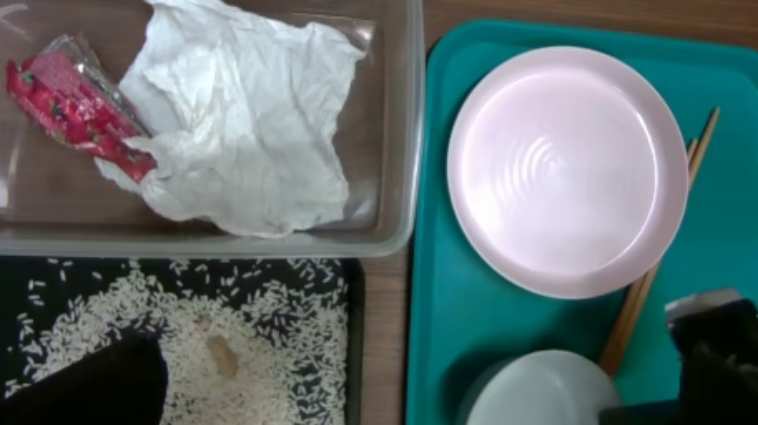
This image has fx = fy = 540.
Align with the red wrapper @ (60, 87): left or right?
From what I can see, left.
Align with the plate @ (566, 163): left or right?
From what I can see, right.
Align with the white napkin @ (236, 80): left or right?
From what I can see, left.
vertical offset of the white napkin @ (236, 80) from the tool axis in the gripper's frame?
Move the gripper 4 centimetres down.
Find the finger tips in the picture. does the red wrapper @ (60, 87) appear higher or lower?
In the picture, the red wrapper @ (60, 87) appears higher than the finger tips.
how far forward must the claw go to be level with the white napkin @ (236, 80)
29 centimetres.
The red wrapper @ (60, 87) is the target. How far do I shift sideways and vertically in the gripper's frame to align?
It's 23 centimetres left and 3 centimetres down in the gripper's frame.
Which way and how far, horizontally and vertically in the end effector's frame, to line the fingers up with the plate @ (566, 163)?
To center the plate @ (566, 163) on the tool axis, the gripper moves 11 centimetres right and 11 centimetres down.
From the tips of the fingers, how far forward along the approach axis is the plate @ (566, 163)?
Approx. 31 centimetres.
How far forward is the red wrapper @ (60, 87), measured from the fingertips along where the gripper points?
26 centimetres more.
